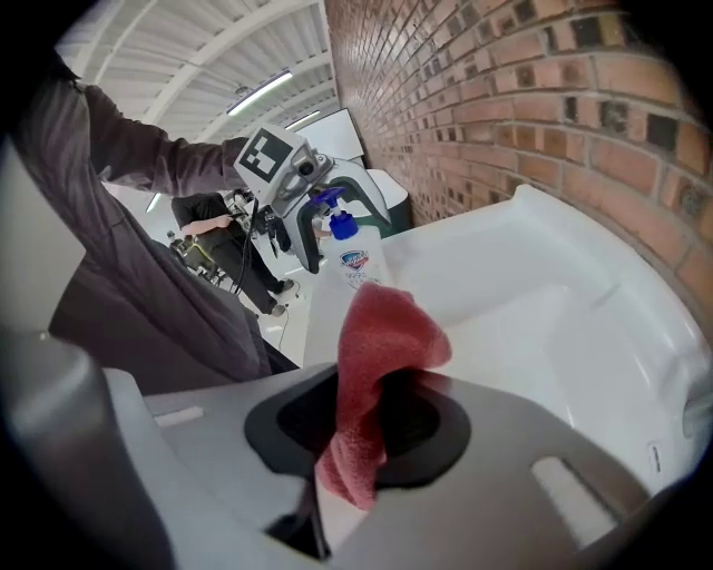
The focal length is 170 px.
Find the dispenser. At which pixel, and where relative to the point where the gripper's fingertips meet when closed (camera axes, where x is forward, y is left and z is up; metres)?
(351, 261), offset (0.093, 0.004, 0.078)

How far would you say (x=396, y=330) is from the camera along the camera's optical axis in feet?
0.288

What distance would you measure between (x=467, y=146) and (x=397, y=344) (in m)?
0.644

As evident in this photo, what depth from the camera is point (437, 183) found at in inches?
28.70

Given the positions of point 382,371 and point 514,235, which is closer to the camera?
point 382,371

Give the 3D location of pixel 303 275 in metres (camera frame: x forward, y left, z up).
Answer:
(2.011, 0.707, 0.081)

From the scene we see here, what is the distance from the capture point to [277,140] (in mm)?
147

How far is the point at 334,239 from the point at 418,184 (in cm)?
108.3

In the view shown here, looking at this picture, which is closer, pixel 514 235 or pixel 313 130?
pixel 514 235

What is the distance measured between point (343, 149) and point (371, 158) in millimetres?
758

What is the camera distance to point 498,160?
307 millimetres

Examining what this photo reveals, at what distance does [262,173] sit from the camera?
0.532ft

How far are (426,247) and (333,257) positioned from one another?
19.1 centimetres

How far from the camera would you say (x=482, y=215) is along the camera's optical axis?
292 mm

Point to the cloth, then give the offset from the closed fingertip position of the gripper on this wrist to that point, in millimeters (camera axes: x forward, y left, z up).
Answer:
(374, 366), offset (-30, -14, 12)

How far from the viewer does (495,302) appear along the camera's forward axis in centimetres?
19.5

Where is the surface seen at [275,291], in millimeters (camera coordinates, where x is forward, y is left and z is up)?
(1808, 978, -104)

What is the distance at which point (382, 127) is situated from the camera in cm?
113.1

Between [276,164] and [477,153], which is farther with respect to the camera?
[477,153]
